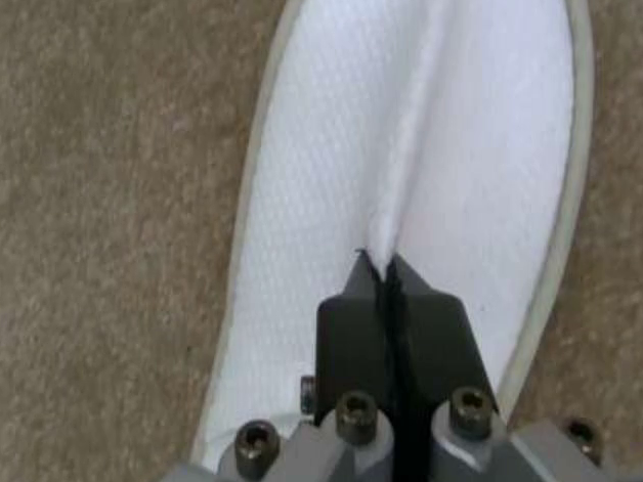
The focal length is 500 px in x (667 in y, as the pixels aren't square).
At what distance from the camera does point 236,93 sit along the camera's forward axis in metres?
0.28

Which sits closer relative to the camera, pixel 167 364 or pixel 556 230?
pixel 556 230

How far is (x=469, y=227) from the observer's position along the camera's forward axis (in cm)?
17.9

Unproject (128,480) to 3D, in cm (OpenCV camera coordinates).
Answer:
(-10.4, 9.7, 26.3)

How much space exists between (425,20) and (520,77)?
38 mm

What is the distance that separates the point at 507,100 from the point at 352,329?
0.10 meters

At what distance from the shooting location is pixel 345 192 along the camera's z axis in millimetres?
187

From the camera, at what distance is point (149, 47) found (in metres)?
0.30

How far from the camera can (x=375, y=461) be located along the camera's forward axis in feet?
0.29

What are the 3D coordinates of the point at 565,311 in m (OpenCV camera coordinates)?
(0.107, 0.023, 0.213)

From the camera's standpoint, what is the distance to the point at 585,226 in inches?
8.48

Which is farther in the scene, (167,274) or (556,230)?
(167,274)

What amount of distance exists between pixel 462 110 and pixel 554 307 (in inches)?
3.34

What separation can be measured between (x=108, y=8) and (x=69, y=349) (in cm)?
15.5

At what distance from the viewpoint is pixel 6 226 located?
0.31 meters

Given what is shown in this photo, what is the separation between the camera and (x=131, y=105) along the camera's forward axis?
0.974ft

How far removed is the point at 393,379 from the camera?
107mm

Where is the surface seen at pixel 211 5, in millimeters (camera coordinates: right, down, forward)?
(-62, -100, 290)

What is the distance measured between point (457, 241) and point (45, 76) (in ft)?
0.89

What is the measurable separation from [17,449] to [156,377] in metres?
0.10
